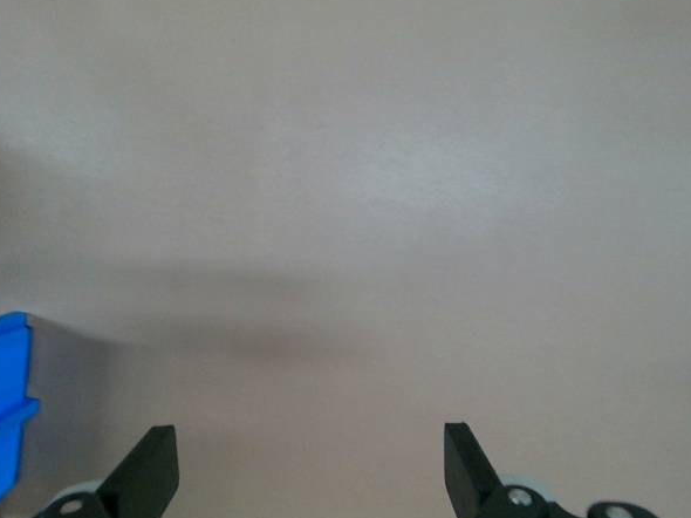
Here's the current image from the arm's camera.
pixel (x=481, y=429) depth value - 60.6 centimeters
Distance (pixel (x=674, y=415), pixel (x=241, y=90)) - 70.9 centimeters
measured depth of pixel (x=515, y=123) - 56.9 centimeters
